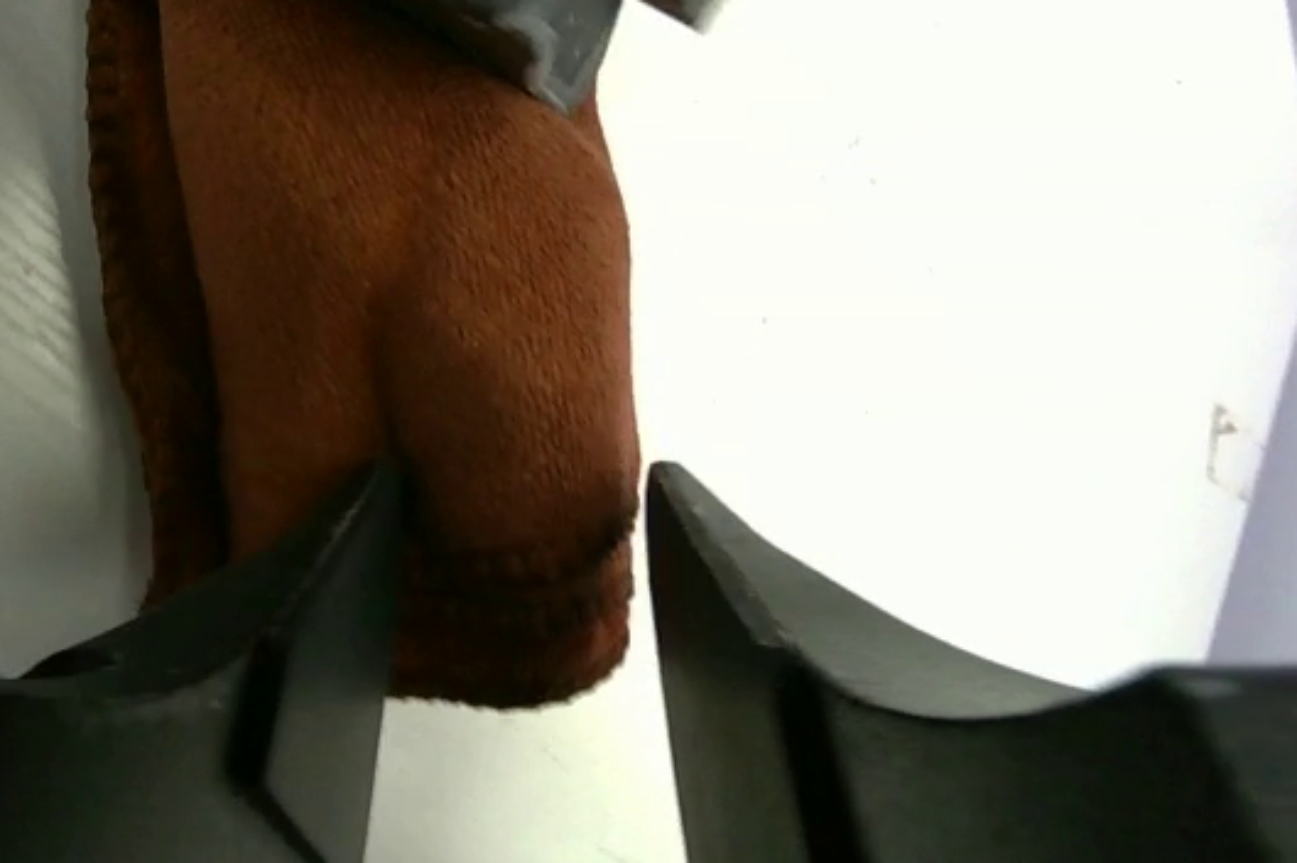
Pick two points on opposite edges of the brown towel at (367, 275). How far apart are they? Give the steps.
Actual span ≈ 8.0 cm
Opposite edges: (106, 289), (628, 263)
Span in pixels = √((628 − 106)² + (289 − 263)²) = 523 px
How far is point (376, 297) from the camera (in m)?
0.131
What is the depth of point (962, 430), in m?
0.342
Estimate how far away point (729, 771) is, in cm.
9.5
